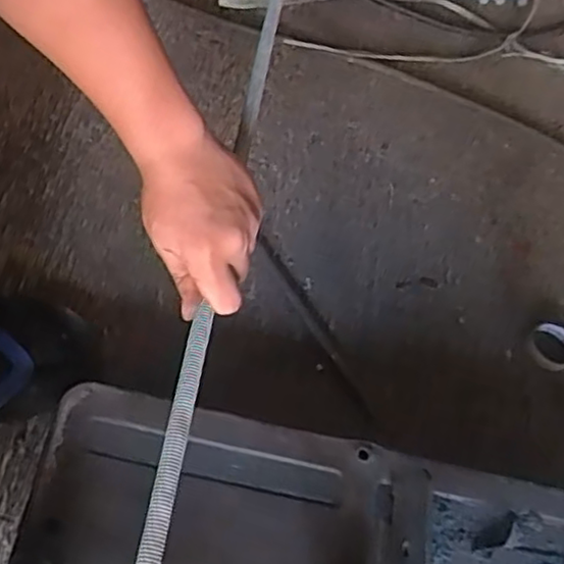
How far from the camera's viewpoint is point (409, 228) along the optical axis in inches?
27.78

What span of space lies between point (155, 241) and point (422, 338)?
0.306m

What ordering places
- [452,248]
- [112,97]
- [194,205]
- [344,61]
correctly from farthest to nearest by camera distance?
[344,61], [452,248], [194,205], [112,97]

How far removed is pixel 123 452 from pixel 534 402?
368 millimetres

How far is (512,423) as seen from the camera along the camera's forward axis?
639 millimetres

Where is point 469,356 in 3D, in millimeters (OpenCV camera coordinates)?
(166, 65, 663)

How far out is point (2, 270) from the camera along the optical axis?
0.601 meters

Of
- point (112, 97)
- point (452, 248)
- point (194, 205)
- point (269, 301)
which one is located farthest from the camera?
point (452, 248)

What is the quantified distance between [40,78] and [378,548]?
0.554 m

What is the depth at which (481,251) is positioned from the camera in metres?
0.706

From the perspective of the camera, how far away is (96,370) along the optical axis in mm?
537

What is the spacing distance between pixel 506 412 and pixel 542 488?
4.43 inches

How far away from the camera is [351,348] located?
63.1 centimetres

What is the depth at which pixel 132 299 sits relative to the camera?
608 millimetres

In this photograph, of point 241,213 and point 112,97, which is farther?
point 241,213

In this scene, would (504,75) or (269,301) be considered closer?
(269,301)

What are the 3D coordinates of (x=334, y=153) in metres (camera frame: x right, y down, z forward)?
(0.054, -0.137, 0.733)

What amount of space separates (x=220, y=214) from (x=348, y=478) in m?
0.212

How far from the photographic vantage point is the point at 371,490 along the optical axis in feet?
1.672

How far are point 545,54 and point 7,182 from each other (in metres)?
0.636

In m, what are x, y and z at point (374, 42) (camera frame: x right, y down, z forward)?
(0.107, -0.281, 0.807)

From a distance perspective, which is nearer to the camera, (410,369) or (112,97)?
(112,97)

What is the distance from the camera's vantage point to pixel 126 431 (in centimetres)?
49.1
